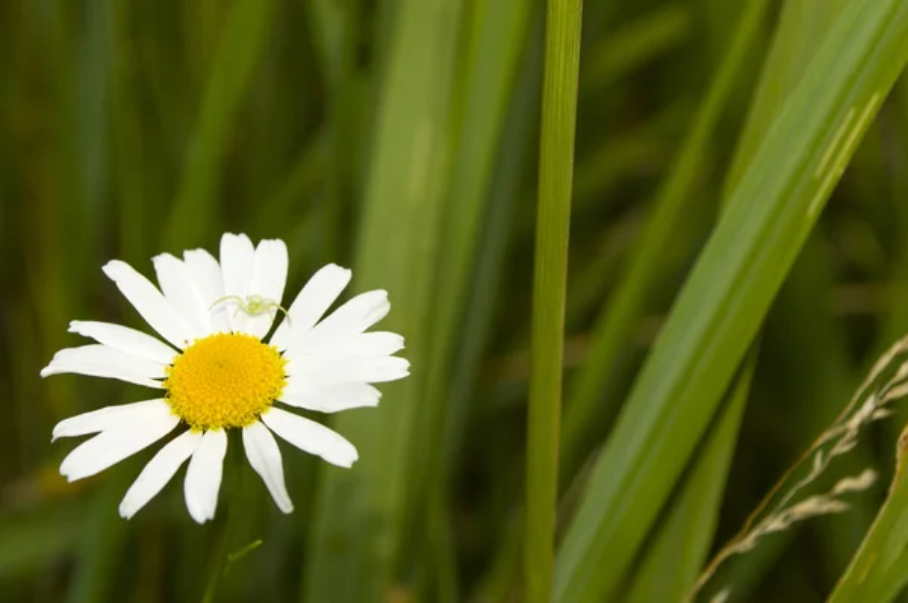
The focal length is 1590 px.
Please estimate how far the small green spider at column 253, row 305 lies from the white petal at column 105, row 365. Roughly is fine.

~0.02 meters.

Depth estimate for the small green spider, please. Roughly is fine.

~0.20 meters.

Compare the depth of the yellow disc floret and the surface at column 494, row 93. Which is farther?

The surface at column 494, row 93.

